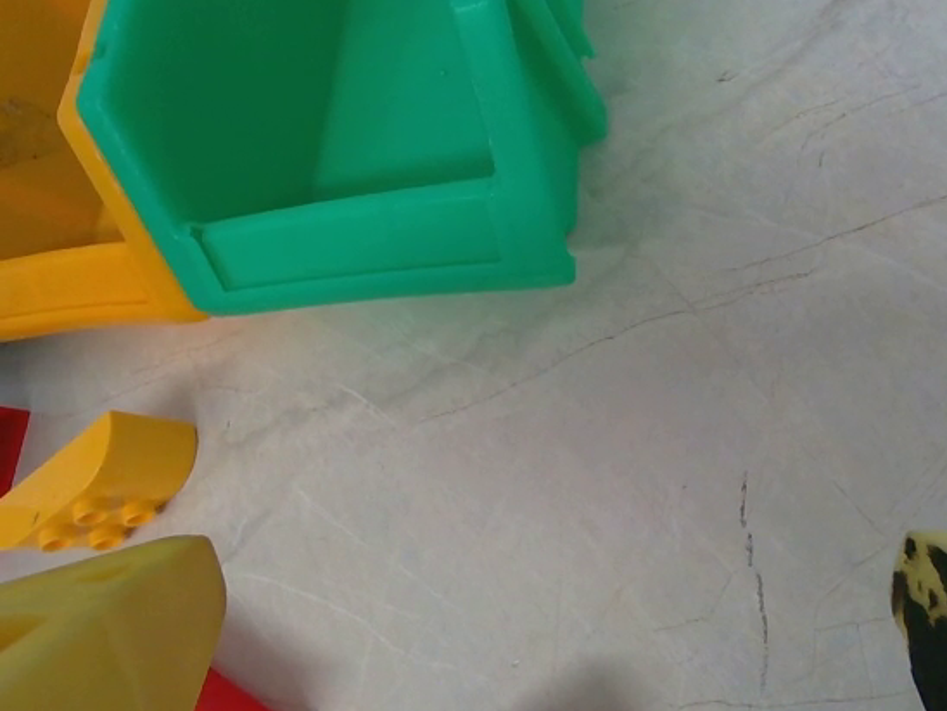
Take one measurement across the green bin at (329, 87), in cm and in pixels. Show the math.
Real size ≈ 13.6 cm
Opposite edges: (78, 104), (603, 104)
Size in pixels = 603 - 78 = 525 px
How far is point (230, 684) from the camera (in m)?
0.20
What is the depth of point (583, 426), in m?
0.18
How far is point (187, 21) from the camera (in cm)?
19.5
